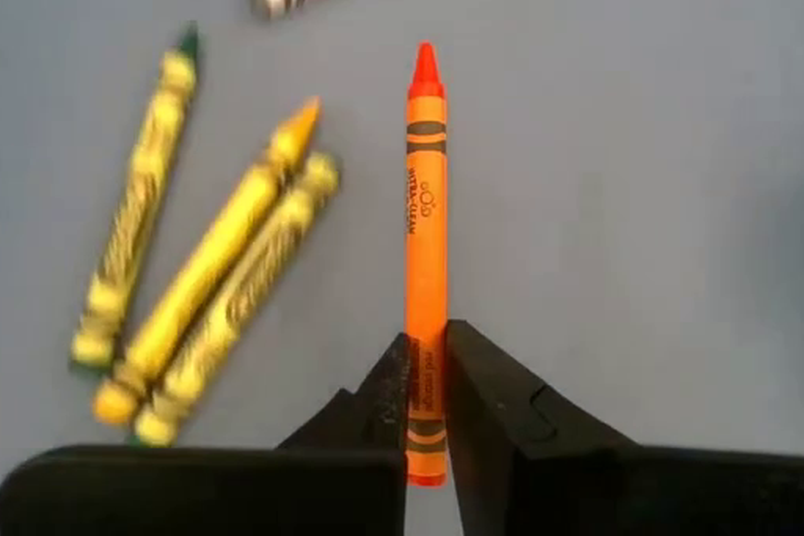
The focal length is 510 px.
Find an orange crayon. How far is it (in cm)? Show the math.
Location: (424, 238)
Edges: (427, 43), (427, 486)
Size in pixels = 486 − 43 = 443 px
Real size ≈ 9.0 cm
Depth = focal length × real size / size in pixels = 510 × 9.0 / 443 = 10.4 cm
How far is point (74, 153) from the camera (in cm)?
13.0
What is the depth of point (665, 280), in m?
0.141
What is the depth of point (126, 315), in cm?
12.2
